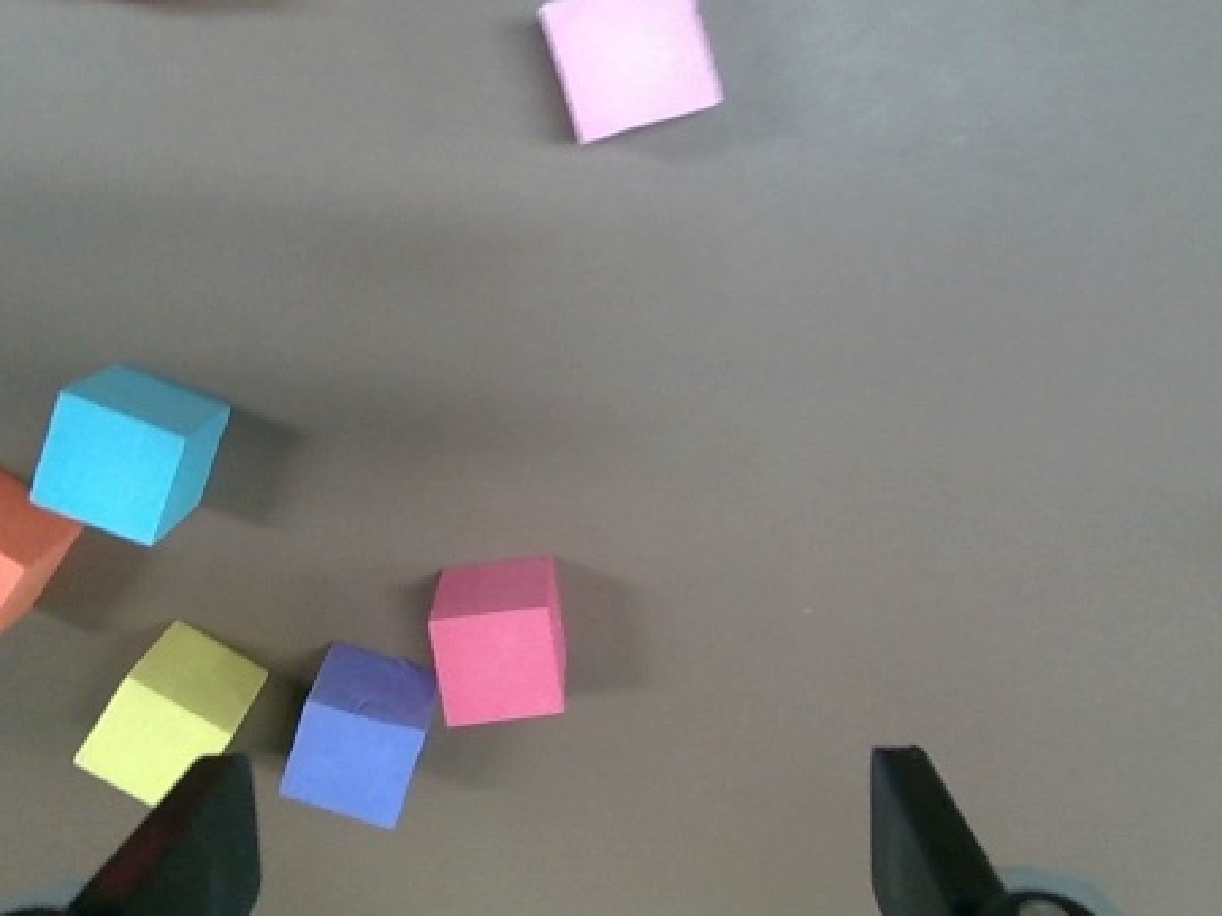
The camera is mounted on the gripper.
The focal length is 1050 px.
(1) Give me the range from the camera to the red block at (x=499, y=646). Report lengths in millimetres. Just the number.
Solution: 509
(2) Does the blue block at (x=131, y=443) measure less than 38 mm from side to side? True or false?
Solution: false
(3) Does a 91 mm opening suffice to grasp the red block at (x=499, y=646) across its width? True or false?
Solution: true
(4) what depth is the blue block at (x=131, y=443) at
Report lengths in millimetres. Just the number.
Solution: 481
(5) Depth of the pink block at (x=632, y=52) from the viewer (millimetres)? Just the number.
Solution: 445
